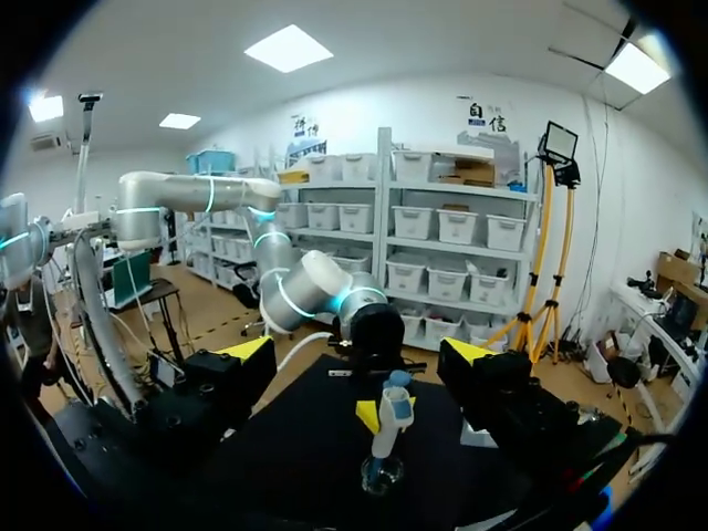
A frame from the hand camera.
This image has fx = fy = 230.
Need the closer of the point at column 429, row 391 and the pipette at column 392, row 410 to the camera.
Looking at the point at column 429, row 391 and the pipette at column 392, row 410, what sits nearer the lens is the pipette at column 392, row 410.

Of the point at column 291, row 117 and the point at column 396, row 175, which lies nearer to the camera?
In the depth comparison of the point at column 291, row 117 and the point at column 396, row 175, the closer one is the point at column 396, row 175.

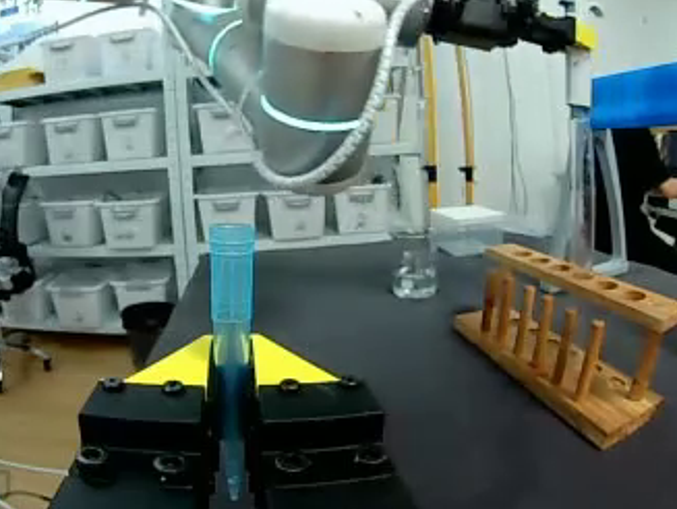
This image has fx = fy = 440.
Need the closer of the point at column 160, row 121 and the test tube at column 230, row 280 to the camera.
Looking at the point at column 160, row 121 and the test tube at column 230, row 280, what sits nearer the lens is the test tube at column 230, row 280.

Of the point at column 479, row 36 and the point at column 332, row 224, which lies nearer to the camera?
In the depth comparison of the point at column 479, row 36 and the point at column 332, row 224, the closer one is the point at column 479, row 36.

